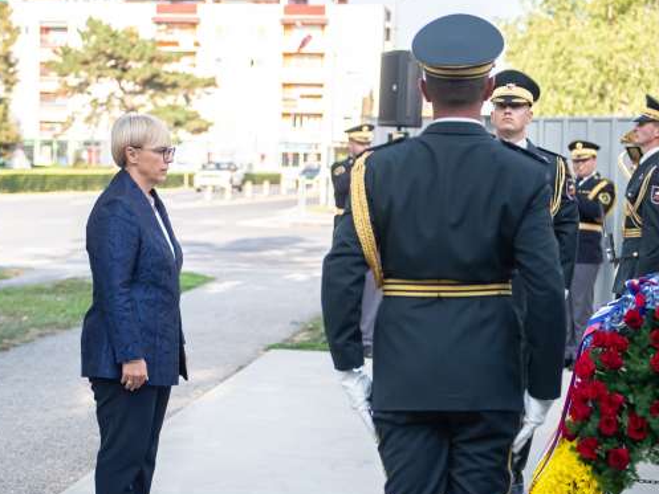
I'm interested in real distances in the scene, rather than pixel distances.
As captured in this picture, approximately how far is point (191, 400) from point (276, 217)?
35405 mm

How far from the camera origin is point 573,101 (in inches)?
1410

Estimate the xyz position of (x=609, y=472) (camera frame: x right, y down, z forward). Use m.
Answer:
(0.97, 0.79, 5.10)

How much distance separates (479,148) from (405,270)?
16.0 inches

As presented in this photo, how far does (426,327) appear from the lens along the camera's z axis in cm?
419

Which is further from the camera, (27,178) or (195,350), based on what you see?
(27,178)

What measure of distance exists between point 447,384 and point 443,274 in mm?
314

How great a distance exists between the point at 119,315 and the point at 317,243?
26413 mm

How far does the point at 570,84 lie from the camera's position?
117ft

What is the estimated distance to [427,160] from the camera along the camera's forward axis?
416 centimetres

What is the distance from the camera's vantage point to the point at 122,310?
5630 mm

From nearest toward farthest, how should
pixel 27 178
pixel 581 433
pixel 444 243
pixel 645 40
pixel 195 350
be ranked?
pixel 444 243 → pixel 581 433 → pixel 195 350 → pixel 645 40 → pixel 27 178

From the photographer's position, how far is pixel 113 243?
565 centimetres

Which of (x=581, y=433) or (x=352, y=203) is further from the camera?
(x=581, y=433)

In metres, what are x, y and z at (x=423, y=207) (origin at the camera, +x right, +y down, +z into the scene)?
(0.27, -0.11, 4.14)

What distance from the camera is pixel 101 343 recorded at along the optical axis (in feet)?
18.6

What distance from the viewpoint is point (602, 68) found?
116 ft

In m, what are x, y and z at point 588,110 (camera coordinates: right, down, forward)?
(6.29, -3.32, 35.77)

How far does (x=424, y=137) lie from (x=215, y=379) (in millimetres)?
7209

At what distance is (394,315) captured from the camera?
4252mm

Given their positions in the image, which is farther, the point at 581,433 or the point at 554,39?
the point at 554,39

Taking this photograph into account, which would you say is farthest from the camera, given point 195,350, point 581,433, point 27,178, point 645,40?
point 27,178

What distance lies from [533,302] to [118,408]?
214 centimetres
